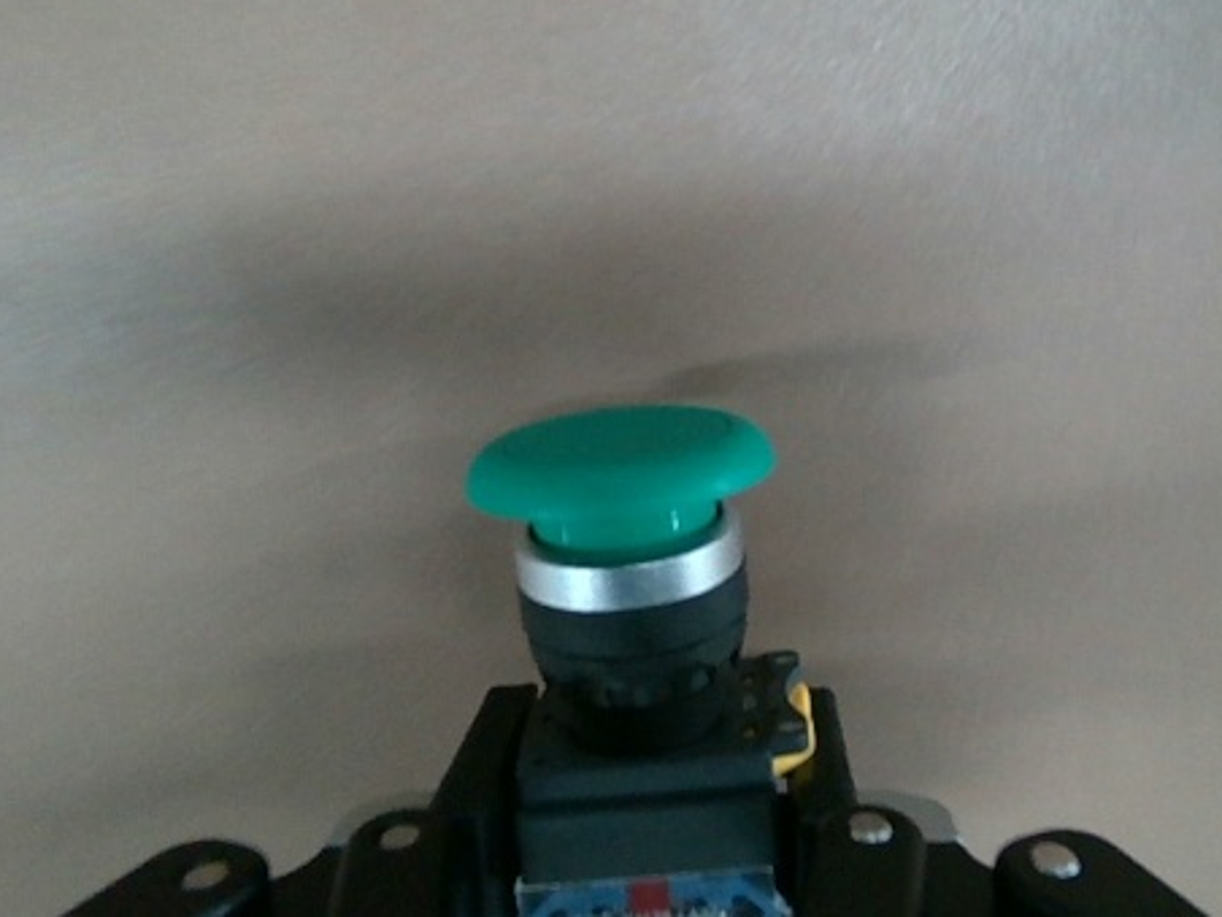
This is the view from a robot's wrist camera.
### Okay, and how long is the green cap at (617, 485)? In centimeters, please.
close to 3.4 cm

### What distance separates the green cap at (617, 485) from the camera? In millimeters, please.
The depth is 121 mm.

